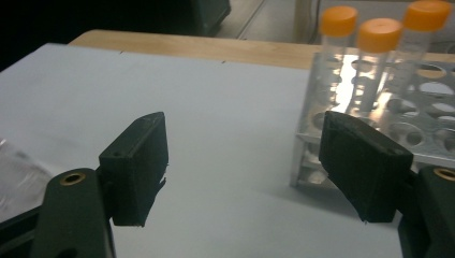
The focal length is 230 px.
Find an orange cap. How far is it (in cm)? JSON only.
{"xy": [338, 18], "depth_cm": 14.2}
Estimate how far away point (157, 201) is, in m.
0.216
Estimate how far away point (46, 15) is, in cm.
97.2
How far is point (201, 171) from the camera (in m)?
0.231
